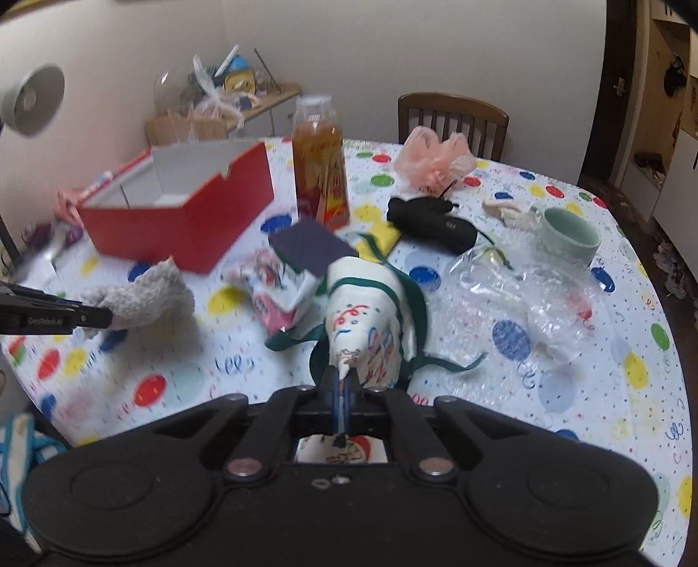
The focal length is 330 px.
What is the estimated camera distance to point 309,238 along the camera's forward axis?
15.16 inches

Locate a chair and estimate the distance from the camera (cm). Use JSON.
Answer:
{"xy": [452, 105], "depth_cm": 105.2}

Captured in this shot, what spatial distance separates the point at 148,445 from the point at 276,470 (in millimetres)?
32

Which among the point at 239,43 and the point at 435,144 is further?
the point at 239,43

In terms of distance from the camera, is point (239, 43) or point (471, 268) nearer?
point (471, 268)

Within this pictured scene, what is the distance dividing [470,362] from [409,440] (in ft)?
0.787

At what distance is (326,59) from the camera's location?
3.522 ft

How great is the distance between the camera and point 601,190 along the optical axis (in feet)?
6.698

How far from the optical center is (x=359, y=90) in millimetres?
1147

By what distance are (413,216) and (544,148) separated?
113.4 cm

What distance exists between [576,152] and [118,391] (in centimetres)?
160.4

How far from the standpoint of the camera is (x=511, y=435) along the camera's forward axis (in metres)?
0.073

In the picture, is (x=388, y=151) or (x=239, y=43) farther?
(x=239, y=43)

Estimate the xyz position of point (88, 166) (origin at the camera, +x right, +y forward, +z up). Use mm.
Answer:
(-741, 676, 381)

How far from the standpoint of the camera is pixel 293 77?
1.161 meters

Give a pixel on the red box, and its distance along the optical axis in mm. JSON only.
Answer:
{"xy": [183, 214], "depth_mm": 325}

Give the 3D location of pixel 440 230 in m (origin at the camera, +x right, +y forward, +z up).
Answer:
(0.122, 0.387, 0.083)

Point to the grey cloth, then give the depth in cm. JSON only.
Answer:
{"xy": [144, 297], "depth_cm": 23.8}

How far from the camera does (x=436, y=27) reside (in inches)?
34.12

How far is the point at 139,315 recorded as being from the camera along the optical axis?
246 millimetres
